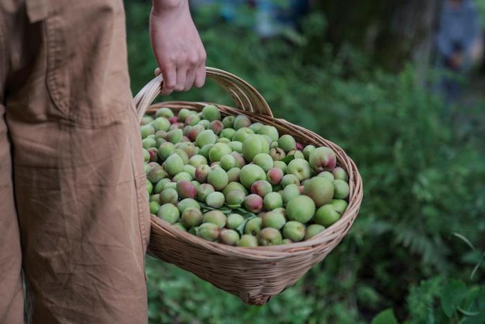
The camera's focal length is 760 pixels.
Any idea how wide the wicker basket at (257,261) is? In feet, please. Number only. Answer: 1.1
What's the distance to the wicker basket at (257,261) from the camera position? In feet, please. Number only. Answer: 3.5
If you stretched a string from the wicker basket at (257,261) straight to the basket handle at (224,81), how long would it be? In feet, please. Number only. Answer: 1.3
